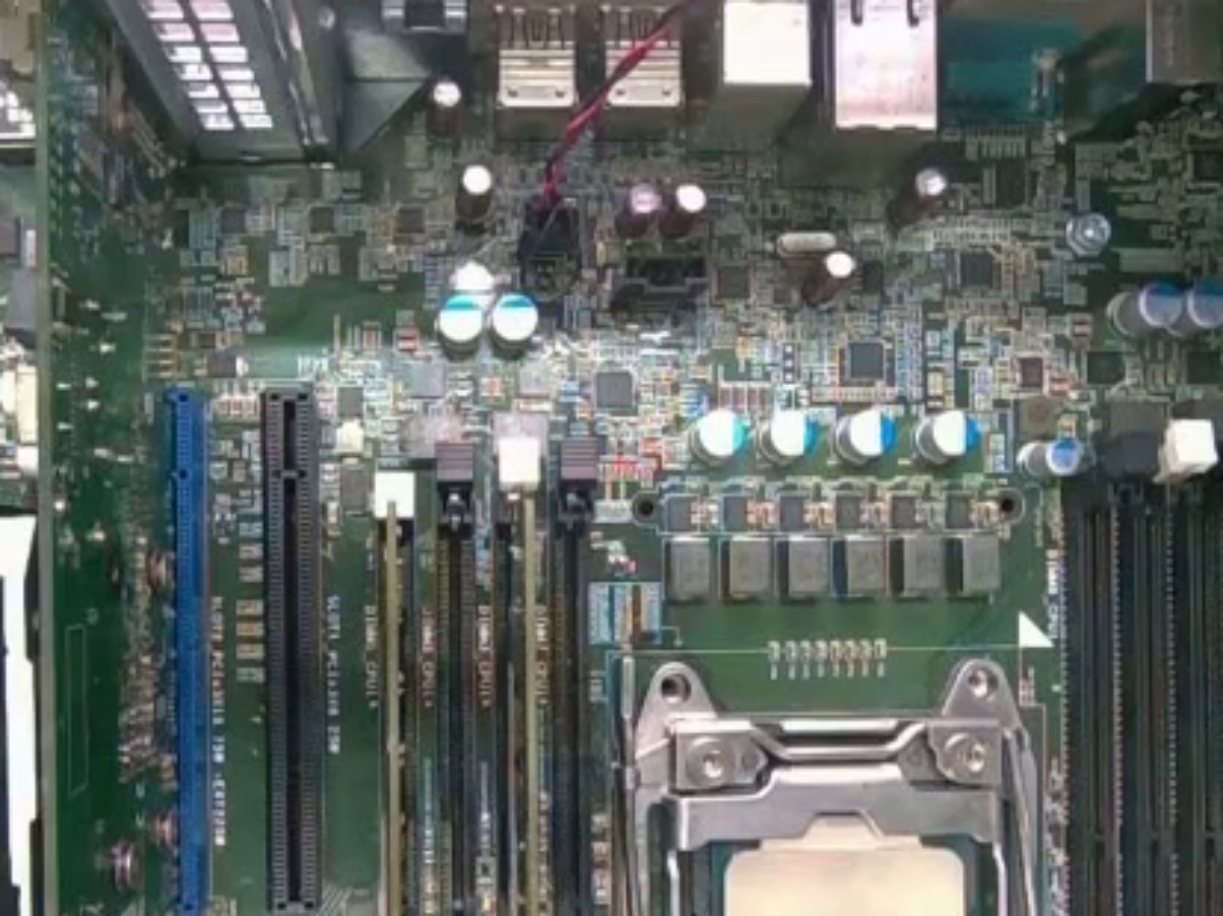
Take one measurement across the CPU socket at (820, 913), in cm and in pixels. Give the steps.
True size ≈ 7.6 cm
Endpoints: (618, 915), (1040, 911)
Apparent size = √((1040 - 618)² + (915 - 911)²) = 422 px
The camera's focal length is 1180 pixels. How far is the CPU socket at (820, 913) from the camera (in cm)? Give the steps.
Depth = focal length × true size / apparent size = 1180 × 7.6 / 422 = 21.3 cm
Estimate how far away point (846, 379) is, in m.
0.21
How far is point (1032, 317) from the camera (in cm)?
21.3
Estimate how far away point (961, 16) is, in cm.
19.6
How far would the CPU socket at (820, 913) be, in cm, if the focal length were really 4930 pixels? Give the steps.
Depth = focal length × true size / apparent size = 4930 × 7.6 / 422 = 88.8 cm
